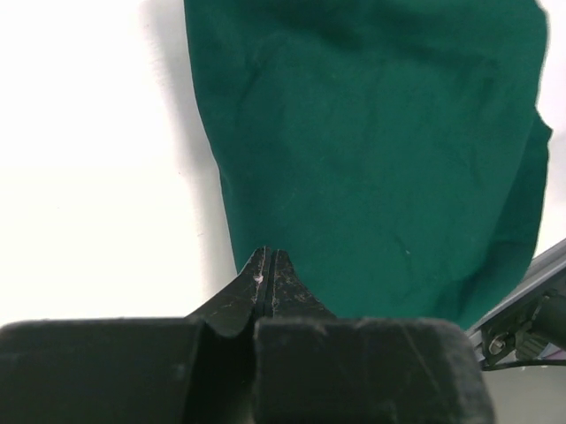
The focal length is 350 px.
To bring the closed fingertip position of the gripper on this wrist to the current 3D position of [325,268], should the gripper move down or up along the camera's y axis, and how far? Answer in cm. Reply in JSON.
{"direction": "down", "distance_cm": 2.1}

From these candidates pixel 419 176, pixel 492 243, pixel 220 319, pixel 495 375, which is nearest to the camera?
pixel 220 319

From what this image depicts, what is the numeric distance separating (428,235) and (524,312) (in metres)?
0.274

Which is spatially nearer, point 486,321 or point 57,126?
point 57,126

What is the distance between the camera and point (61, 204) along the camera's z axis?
202 mm

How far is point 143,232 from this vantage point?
226 millimetres

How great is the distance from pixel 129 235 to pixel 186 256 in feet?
0.132

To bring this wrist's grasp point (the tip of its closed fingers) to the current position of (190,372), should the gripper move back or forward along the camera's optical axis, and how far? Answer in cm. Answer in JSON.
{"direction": "back", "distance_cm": 11.2}

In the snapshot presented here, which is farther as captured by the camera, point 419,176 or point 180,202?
point 419,176

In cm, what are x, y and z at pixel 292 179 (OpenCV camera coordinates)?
(0.4, -2.4, 22.4)

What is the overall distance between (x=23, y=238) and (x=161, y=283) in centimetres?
8.5

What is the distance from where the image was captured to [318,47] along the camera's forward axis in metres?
0.215

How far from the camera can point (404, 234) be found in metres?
0.272

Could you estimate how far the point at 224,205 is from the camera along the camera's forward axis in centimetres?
24.3

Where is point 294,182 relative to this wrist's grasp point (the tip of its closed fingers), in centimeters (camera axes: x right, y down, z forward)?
(1.2, -3.9, 7.5)

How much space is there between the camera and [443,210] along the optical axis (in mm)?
287

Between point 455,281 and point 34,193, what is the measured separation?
320 millimetres

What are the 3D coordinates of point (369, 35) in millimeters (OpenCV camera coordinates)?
(55, -119, 226)

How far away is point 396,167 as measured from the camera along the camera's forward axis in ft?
0.854

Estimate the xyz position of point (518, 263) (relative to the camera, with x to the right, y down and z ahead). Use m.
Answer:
(0.217, 0.043, 0.318)

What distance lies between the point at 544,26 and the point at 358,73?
0.636 ft

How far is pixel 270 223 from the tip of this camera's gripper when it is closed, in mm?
77

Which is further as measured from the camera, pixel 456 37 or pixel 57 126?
pixel 456 37

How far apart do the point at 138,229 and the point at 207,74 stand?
0.106 metres

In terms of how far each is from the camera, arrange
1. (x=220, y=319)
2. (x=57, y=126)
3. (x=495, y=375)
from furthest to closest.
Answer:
1. (x=495, y=375)
2. (x=57, y=126)
3. (x=220, y=319)

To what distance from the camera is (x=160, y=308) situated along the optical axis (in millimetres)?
247

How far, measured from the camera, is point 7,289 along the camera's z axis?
0.666 ft
